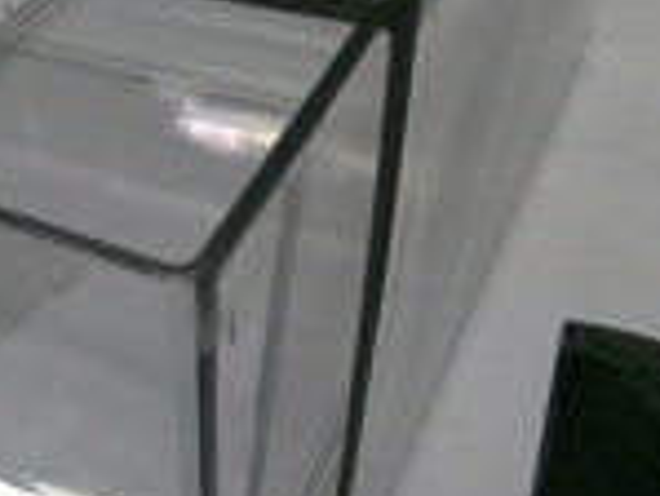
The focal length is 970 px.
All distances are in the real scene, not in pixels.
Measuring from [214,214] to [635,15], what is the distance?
0.138 metres

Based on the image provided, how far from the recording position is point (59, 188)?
22.7cm

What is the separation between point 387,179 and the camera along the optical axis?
85 mm

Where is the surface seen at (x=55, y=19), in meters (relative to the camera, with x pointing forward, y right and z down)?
(0.280, -0.081, -0.067)

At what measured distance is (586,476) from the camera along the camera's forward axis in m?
0.094

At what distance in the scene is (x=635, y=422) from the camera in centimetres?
8.9

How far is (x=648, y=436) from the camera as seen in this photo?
0.287 ft

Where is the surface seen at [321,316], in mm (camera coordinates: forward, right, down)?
(92, -1, 7)

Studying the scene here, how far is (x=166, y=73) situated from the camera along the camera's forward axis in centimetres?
26.5

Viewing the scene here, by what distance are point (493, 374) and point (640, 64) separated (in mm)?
116

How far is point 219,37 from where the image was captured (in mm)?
278

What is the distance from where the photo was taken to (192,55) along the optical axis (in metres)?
0.271

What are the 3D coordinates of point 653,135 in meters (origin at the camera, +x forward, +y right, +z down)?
(0.255, 0.074, -0.026)

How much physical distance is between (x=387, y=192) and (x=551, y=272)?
0.139 m

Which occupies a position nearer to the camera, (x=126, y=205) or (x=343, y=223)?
(x=343, y=223)

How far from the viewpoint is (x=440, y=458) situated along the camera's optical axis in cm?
18.1

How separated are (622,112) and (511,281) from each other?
69 mm

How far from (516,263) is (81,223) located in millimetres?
95

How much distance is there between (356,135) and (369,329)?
2.5 cm

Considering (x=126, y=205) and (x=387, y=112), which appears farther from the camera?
(x=126, y=205)
